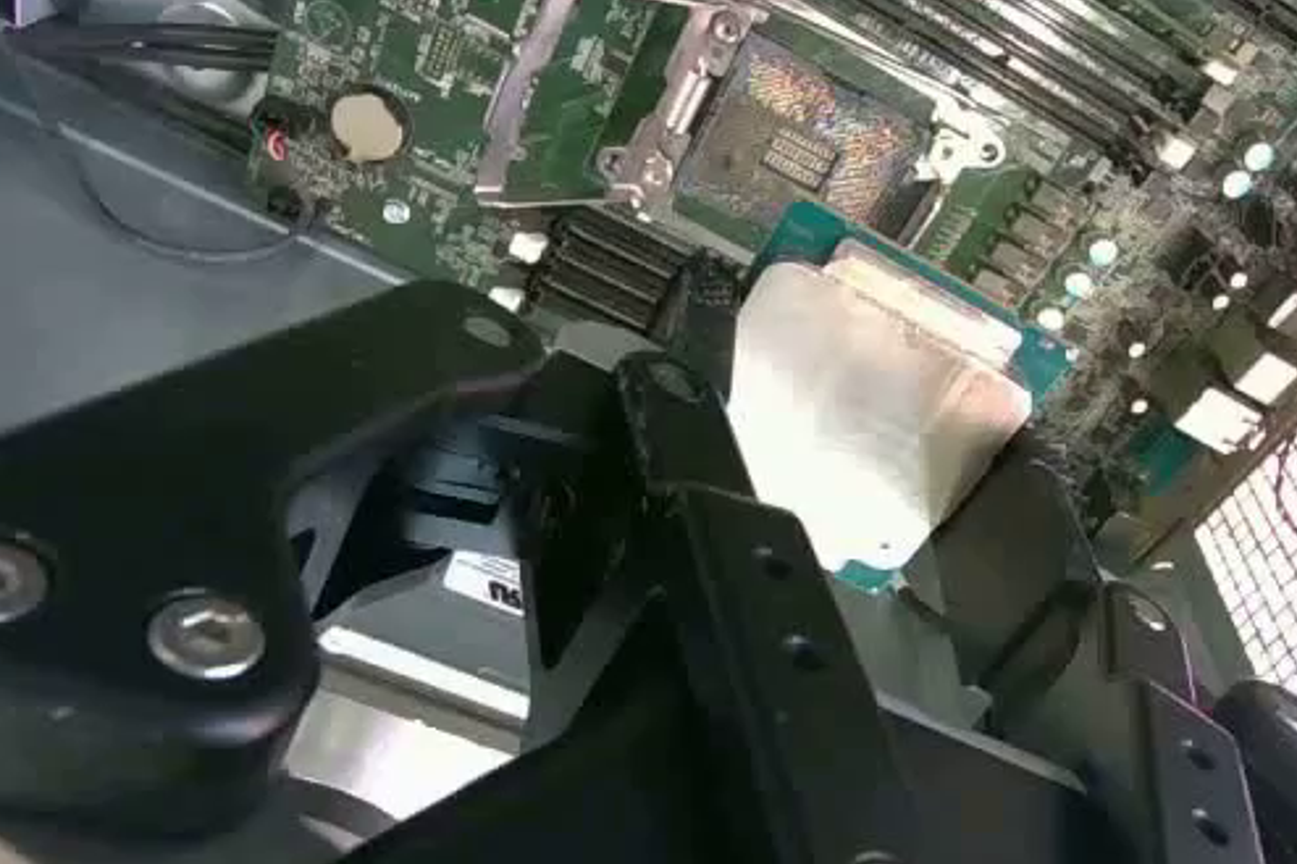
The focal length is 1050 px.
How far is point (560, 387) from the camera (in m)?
0.109
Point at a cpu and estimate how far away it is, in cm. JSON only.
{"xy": [859, 416], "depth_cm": 14.4}
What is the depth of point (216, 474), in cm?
7.0
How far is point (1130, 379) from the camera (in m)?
0.343
